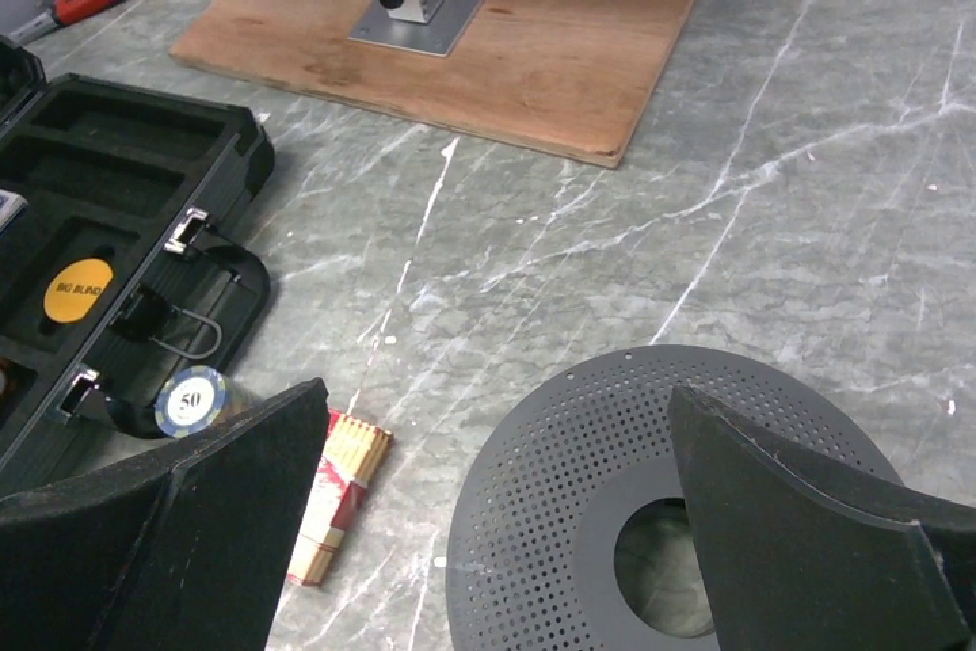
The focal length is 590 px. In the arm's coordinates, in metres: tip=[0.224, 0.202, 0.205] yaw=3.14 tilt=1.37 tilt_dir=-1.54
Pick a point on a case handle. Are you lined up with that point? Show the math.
Case handle: pixel (183, 326)
Going straight down, the gripper lands at: (554, 500)
Offset right in the picture ≈ -0.244 m
Offset up in the picture ≈ 0.126 m
Picture right, in the arm's axes = (cos(yaw), sin(yaw)) = (cos(3.14), sin(3.14)) = (-1.000, 0.002)
Picture up, in the arm's axes = (-sin(yaw), cos(yaw)) = (-0.002, -1.000)
Move = offset right × picture right + offset up × picture up = -0.244 × (-1.000, 0.002) + 0.126 × (-0.002, -1.000) = (0.244, -0.126) m
New position = tip + move = (0.224, 0.202) + (0.244, -0.126) = (0.468, 0.076) m
Distance to move = √(0.244² + (-0.126)²) = 0.275 m
Lined up (within 0.02 m)? 0.275 ≥ 0.02, so no
